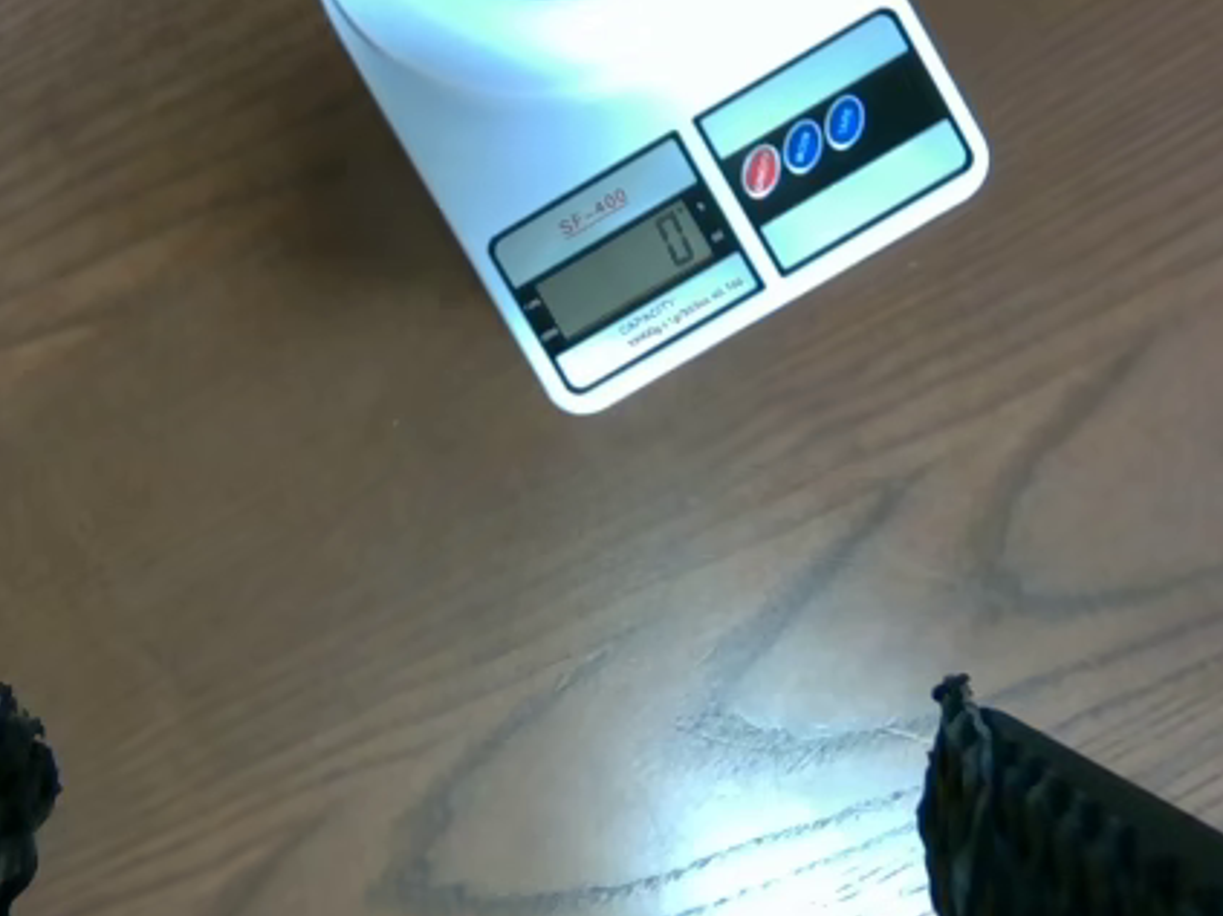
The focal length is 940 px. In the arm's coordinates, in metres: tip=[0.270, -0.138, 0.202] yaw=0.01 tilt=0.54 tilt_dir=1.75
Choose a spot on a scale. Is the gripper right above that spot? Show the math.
Scale: at (776, 183)
Spot straight below the gripper: (552, 583)
Offset right in the image ≈ 0.066 m
Offset up in the image ≈ 0.122 m
Image right, in the arm's axes = (cos(yaw), sin(yaw)) = (cos(0.01), sin(0.01)) = (1.000, 0.010)
Image up, in the arm's axes = (-sin(yaw), cos(yaw)) = (-0.010, 1.000)
Move = offset right × image right + offset up × image up = 0.066 × (1.000, 0.010) + 0.122 × (-0.010, 1.000) = (0.065, 0.123) m
Target = tip + move = (0.270, -0.138) + (0.065, 0.123) = (0.335, -0.015) m
Length of the move = √(0.065² + 0.123²) = 0.139 m
Lined up (within 0.02 m)? 0.139 ≥ 0.02, so no
